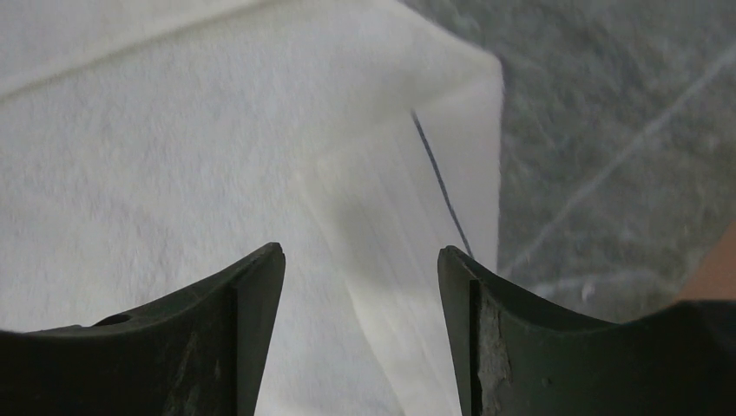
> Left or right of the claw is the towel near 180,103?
I'm going with left.
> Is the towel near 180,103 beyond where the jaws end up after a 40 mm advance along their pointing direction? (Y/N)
Y.
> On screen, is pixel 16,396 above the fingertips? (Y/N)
N.
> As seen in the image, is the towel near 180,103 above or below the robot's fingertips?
The towel near 180,103 appears above the robot's fingertips in the image.
